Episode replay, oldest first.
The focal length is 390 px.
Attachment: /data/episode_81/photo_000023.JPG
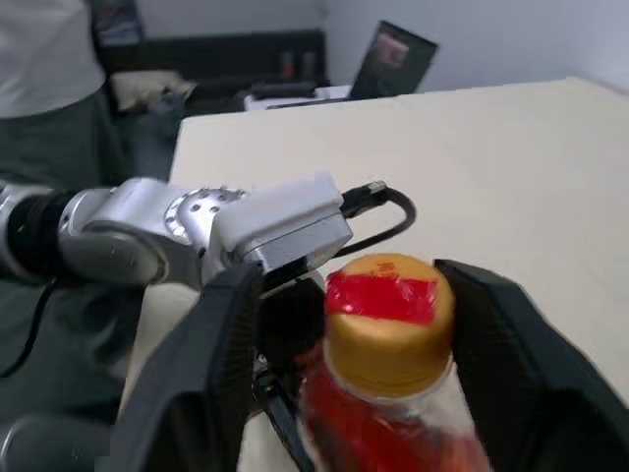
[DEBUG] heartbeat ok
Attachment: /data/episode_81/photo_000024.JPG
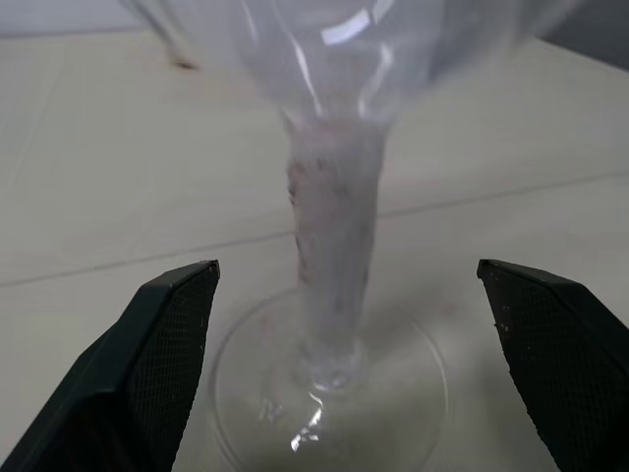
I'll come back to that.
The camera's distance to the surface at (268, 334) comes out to 12 cm.
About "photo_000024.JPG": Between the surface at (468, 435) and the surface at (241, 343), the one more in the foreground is the surface at (468, 435).
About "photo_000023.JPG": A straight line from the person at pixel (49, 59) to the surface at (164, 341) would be 104 cm long.
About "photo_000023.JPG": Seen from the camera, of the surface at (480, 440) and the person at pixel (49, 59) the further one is the person at pixel (49, 59).
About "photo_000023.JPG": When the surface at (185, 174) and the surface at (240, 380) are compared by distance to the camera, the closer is the surface at (240, 380).
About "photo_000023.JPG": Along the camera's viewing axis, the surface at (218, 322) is 7 cm out.
